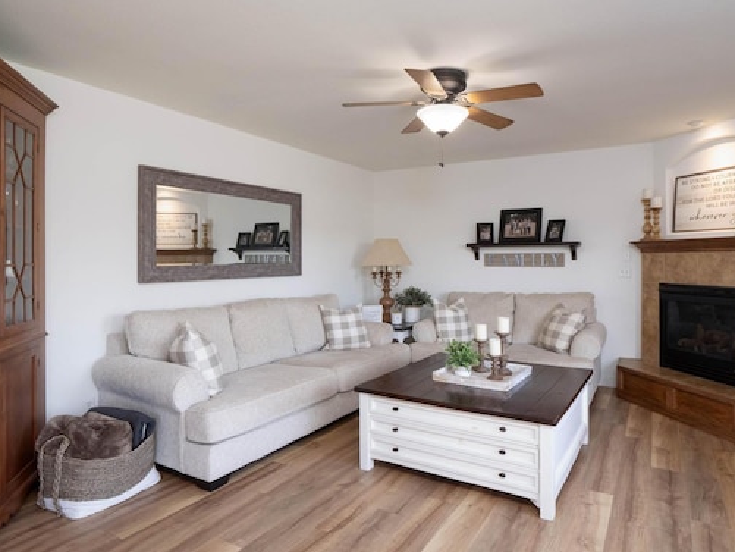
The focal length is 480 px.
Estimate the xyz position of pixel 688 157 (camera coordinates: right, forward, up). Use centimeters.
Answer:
(286, 407, 105)

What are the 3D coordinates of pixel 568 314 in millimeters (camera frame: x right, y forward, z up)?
(1806, 4193, -346)

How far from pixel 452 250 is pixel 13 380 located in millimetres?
4137

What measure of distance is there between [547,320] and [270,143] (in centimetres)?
308

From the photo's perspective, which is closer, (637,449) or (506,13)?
(506,13)

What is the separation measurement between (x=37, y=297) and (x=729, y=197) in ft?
16.3

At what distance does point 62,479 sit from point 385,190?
4.35 meters

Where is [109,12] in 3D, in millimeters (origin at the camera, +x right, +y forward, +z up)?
(-1127, 2171, 1158)

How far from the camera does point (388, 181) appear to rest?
5.89 m

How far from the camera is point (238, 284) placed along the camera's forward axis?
4.23 metres

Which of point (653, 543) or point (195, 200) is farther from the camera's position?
point (195, 200)

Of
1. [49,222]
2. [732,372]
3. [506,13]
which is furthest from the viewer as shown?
[732,372]

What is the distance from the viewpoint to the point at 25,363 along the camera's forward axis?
2.65 metres

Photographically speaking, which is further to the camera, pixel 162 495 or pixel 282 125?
pixel 282 125

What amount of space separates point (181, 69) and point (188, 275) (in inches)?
61.3

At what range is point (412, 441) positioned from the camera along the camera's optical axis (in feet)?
9.15

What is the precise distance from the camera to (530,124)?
3.75 meters

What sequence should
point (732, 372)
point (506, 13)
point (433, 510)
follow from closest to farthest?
point (506, 13), point (433, 510), point (732, 372)

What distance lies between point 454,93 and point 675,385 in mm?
2882

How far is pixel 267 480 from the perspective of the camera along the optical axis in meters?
2.86

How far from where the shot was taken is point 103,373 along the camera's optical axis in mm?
3086

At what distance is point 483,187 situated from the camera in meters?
5.28

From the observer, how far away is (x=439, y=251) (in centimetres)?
559
